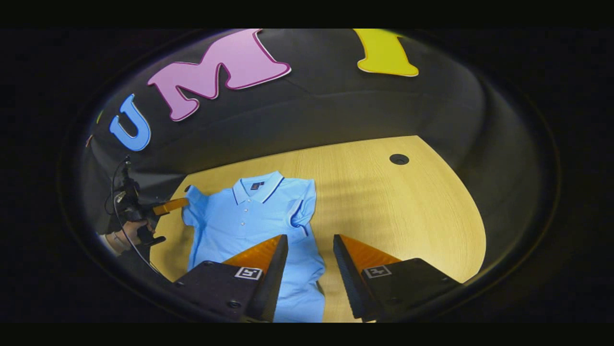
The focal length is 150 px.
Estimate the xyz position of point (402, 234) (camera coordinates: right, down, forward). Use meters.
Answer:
(0.199, 0.117, 0.233)

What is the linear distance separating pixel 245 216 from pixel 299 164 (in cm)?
24.3

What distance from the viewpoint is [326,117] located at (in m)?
0.38

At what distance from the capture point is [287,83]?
0.834 ft

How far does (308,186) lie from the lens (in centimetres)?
38.2

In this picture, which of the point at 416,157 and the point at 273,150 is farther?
the point at 273,150

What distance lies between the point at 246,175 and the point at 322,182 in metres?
0.28

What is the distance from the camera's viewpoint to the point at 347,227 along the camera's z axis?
0.28 metres

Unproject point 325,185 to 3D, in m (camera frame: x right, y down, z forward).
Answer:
(0.048, 0.002, 0.379)

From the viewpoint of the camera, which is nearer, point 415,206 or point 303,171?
point 415,206

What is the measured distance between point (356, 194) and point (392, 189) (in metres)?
0.10

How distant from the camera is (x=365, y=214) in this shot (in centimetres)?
29.5

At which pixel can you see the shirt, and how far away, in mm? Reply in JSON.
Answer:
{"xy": [244, 221], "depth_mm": 348}

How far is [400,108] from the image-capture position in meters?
0.31

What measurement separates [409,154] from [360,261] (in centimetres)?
44.9

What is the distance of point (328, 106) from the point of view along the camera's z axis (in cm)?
33.6

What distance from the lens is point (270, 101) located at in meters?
0.30

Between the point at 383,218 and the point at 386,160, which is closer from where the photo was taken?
the point at 383,218

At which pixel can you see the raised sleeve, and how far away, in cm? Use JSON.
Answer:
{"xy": [193, 201], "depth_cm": 38.4}
